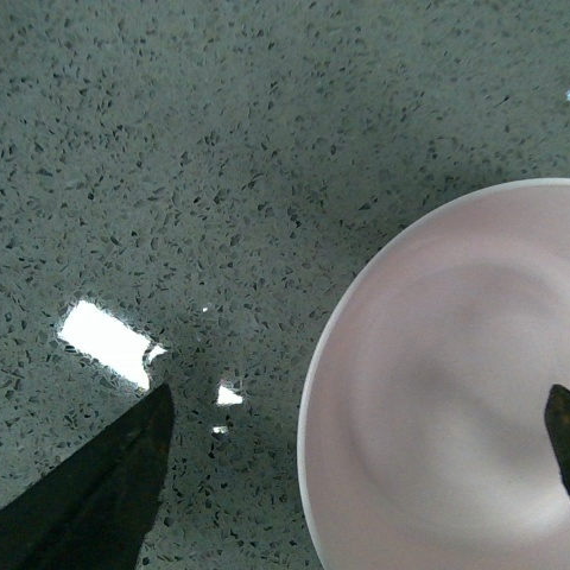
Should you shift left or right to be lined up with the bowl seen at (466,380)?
Right

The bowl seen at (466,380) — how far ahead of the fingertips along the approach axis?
36 millimeters

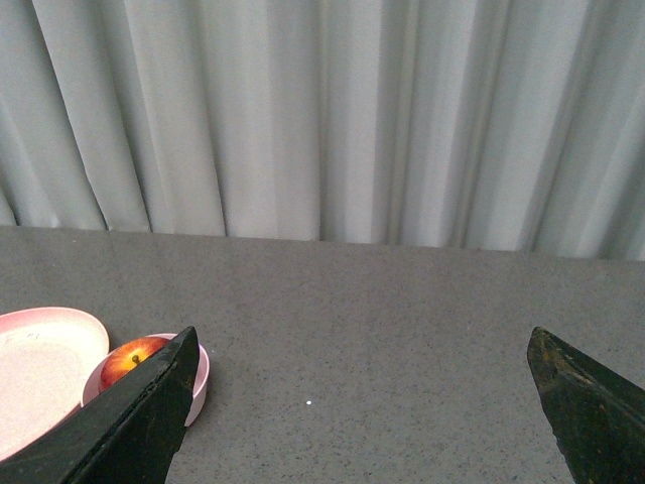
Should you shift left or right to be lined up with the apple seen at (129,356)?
Left

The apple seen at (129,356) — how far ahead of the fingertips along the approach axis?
213 millimeters

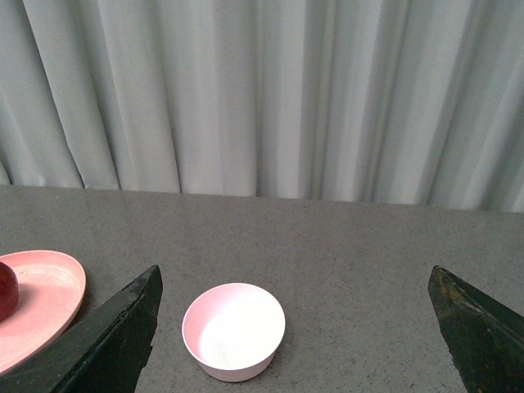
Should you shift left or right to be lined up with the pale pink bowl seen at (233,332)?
Left

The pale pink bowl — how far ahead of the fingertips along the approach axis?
208 millimeters

